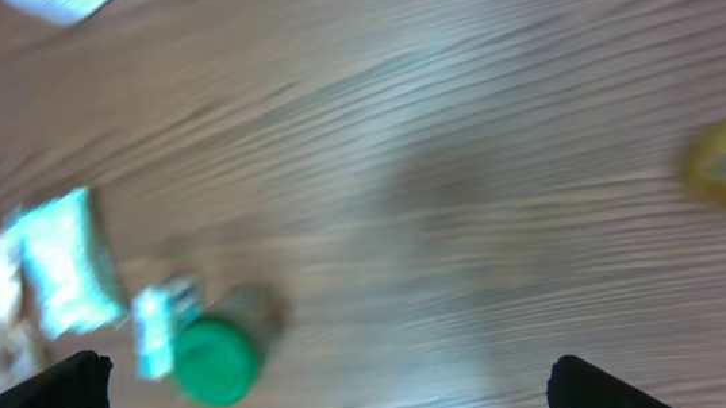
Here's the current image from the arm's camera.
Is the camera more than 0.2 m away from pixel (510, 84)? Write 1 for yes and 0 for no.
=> 1
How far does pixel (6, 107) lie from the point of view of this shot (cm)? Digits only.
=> 39.0
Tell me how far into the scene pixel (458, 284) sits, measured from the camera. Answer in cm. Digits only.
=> 35.5
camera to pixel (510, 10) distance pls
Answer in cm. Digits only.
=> 31.9
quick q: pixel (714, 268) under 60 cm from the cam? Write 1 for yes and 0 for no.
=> 1
